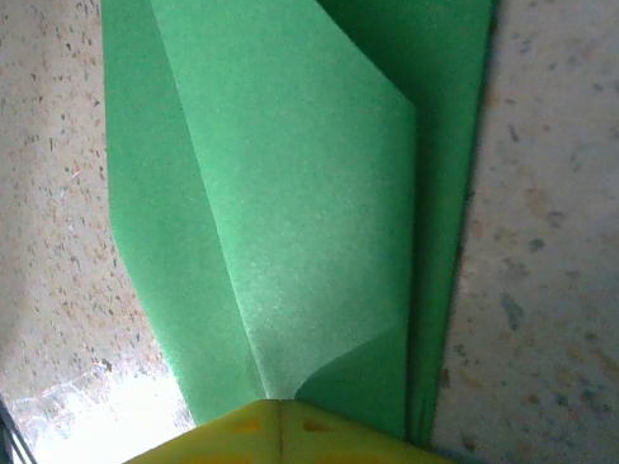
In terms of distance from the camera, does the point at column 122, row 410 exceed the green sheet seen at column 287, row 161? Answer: yes
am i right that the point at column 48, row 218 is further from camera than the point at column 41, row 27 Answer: yes
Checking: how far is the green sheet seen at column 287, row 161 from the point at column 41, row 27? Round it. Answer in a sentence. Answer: Going straight from the green sheet seen at column 287, row 161 to the point at column 41, row 27 covers 4 inches.
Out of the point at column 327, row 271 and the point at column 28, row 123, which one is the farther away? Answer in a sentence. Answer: Given the point at column 327, row 271 and the point at column 28, row 123, the farther one from the lens is the point at column 28, row 123.
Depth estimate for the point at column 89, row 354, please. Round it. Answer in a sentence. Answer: The z-distance from the camera to the point at column 89, row 354 is 7 inches.
